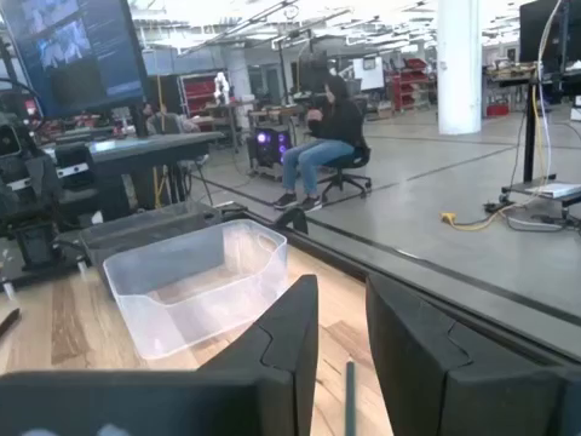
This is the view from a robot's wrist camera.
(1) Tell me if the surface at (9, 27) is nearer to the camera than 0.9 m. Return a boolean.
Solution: false
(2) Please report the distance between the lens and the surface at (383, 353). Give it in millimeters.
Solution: 94
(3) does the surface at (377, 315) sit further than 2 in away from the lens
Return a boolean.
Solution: true
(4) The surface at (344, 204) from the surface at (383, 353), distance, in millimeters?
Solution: 3806
